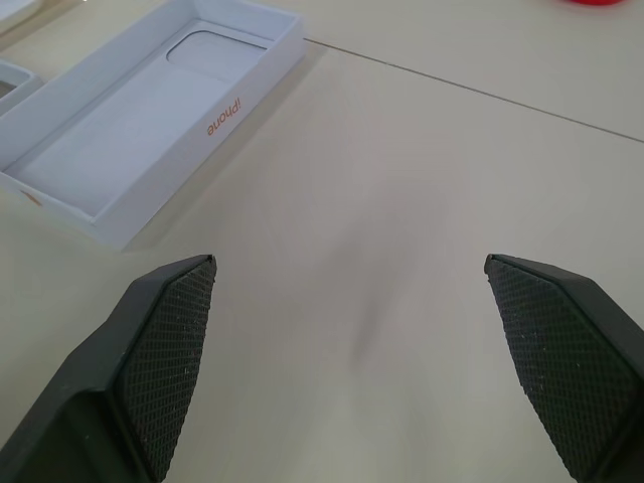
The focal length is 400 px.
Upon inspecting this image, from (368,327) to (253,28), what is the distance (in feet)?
0.875

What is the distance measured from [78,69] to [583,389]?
1.112 feet

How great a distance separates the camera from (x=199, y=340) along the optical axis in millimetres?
86

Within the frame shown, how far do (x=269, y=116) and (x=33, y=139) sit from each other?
16.4 centimetres

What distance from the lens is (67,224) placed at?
22.9 cm

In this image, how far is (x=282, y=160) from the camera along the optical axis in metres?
0.246

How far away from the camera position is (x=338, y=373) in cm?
16.9

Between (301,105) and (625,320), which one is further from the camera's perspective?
(301,105)

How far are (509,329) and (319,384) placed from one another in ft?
0.317

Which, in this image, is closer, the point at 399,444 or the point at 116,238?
the point at 399,444

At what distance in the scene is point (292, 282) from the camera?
0.196 meters

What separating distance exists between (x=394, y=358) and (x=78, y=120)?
272 millimetres

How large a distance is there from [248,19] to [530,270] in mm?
315

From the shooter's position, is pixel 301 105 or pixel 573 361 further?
pixel 301 105

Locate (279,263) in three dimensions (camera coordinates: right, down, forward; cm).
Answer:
(-1.9, 1.1, 20.3)

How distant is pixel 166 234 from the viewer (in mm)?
221

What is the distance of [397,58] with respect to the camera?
299 mm

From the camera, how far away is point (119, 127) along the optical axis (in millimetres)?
276

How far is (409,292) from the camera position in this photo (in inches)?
7.40

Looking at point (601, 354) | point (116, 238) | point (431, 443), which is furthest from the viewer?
point (116, 238)

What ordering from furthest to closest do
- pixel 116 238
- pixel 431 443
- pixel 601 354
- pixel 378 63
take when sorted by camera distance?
1. pixel 378 63
2. pixel 116 238
3. pixel 431 443
4. pixel 601 354

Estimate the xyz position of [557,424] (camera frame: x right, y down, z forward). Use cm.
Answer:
(4.5, 3.4, 7.3)

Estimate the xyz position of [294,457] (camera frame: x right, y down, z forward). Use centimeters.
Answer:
(-0.9, 8.2, 15.0)
